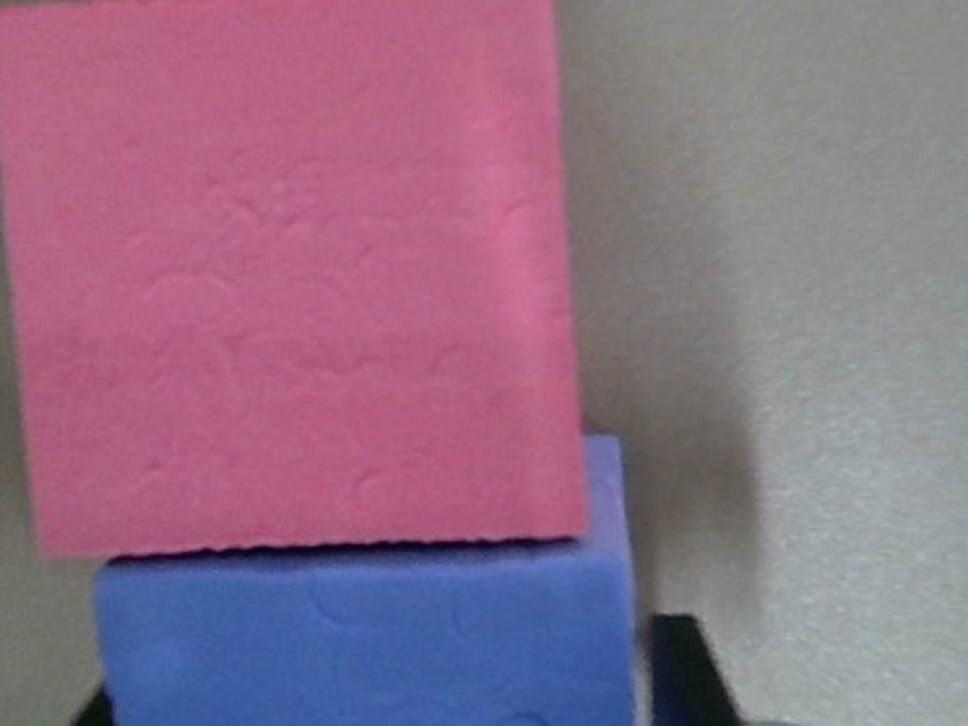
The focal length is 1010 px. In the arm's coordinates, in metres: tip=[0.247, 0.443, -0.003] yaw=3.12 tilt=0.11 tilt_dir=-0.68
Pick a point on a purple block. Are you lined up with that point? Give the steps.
Purple block: pixel (370, 722)
Going straight down, the gripper lands at: (423, 649)
Error right in the picture: about 0.002 m
Error up in the picture: about 0.012 m (measured in the arm's xy plane; from this camera angle, the point appears below the landing spot)
Picture right, in the arm's axes = (cos(yaw), sin(yaw)) = (cos(3.12), sin(3.12)) = (-1.000, 0.022)
Picture up, in the arm's axes = (-sin(yaw), cos(yaw)) = (-0.022, -1.000)
Move = error right * picture right + error up * picture up = 0.002 * (-1.000, 0.022) + 0.012 * (-0.022, -1.000) = (-0.002, -0.012) m
Target = tip + move = (0.247, 0.443) + (-0.002, -0.012) = (0.245, 0.431) m
Distance to move = sqrt((-0.002)^2 + (-0.012)^2) = 0.012 m
Lined up (within 0.02 m)? 0.012 < 0.02, so yes
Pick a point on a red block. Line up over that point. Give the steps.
Red block: pixel (292, 251)
Going straight down, the gripper lands at: (423, 649)
Error right in the picture: about -0.005 m
Error up in the picture: about 0.066 m
Picture right, in the arm's axes = (cos(yaw), sin(yaw)) = (cos(3.12), sin(3.12)) = (-1.000, 0.022)
Picture up, in the arm's axes = (-sin(yaw), cos(yaw)) = (-0.022, -1.000)
Move = error right * picture right + error up * picture up = -0.005 * (-1.000, 0.022) + 0.066 * (-0.022, -1.000) = (0.004, -0.066) m
Target = tip + move = (0.247, 0.443) + (0.004, -0.066) = (0.251, 0.377) m
Distance to move = sqrt(0.004^2 + (-0.066)^2) = 0.066 m
Lined up before moving (within 0.02 m)? 0.066 >= 0.02, so no
